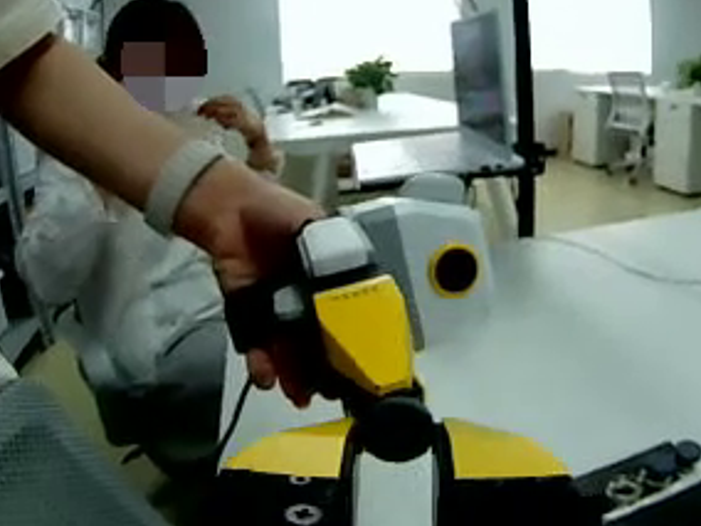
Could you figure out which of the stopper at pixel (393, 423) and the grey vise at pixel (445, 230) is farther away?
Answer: The grey vise
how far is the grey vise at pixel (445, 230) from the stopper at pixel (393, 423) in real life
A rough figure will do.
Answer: 147 mm
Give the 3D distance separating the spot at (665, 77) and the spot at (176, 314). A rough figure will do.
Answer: 5376 mm
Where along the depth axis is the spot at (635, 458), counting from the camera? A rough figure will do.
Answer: 276 mm
